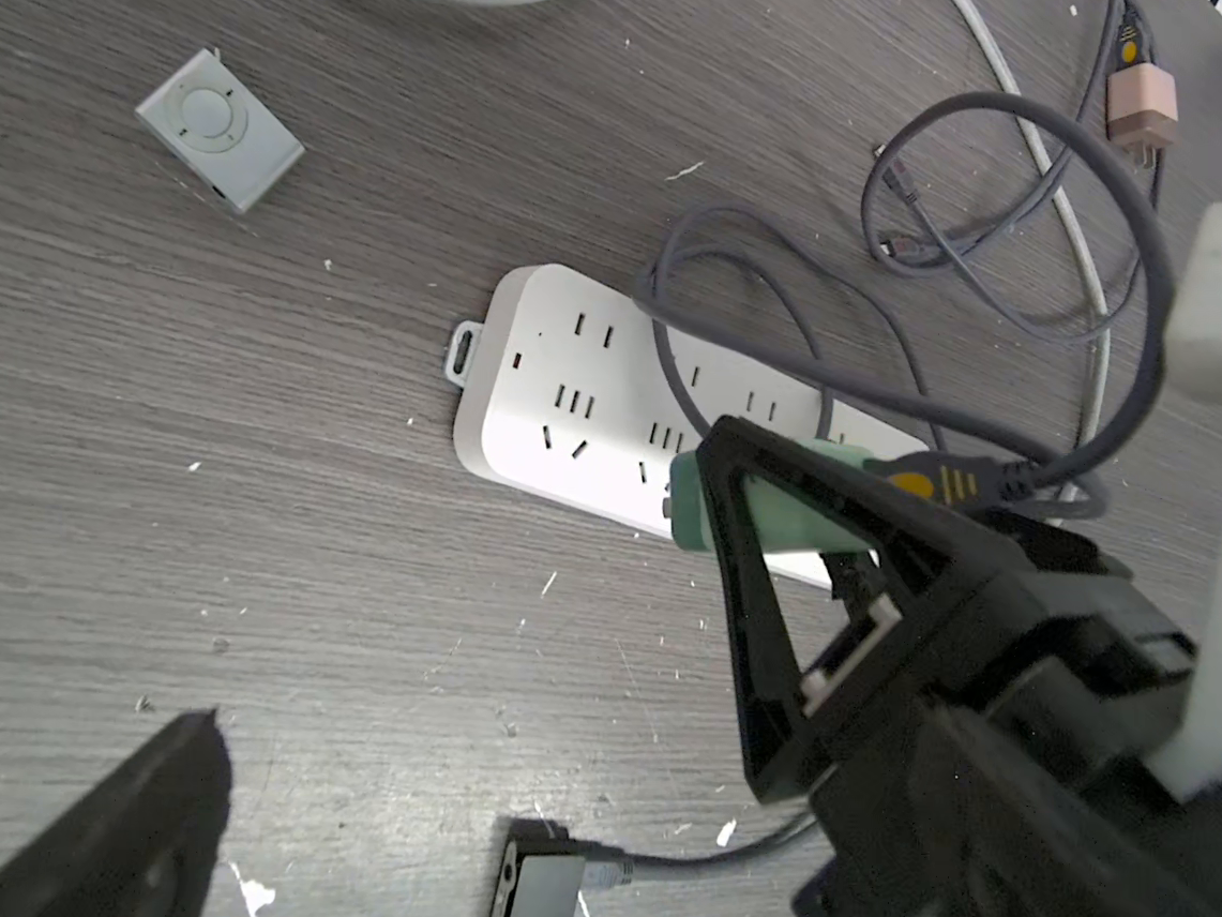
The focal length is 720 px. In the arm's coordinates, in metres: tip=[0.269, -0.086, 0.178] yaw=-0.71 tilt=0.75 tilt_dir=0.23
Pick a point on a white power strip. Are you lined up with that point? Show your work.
White power strip: at (572, 426)
Where the gripper would land if lowered straight down: (322, 570)
Gap right in the picture ≈ 0.078 m
Gap up in the picture ≈ 0.044 m
Picture right, in the arm's axes = (cos(yaw), sin(yaw)) = (cos(-0.71), sin(-0.71)) = (0.758, -0.652)
Picture up, in the arm's axes = (-sin(yaw), cos(yaw)) = (0.652, 0.758)
Move = gap right * picture right + gap up * picture up = 0.078 * (0.758, -0.652) + 0.044 * (0.652, 0.758) = (0.088, -0.018) m
Target = tip + move = (0.269, -0.086) + (0.088, -0.018) = (0.357, -0.104) m
Distance to move = sqrt(0.088^2 + (-0.018)^2) = 0.090 m
Lined up (within 0.02 m)? 0.090 >= 0.02, so no
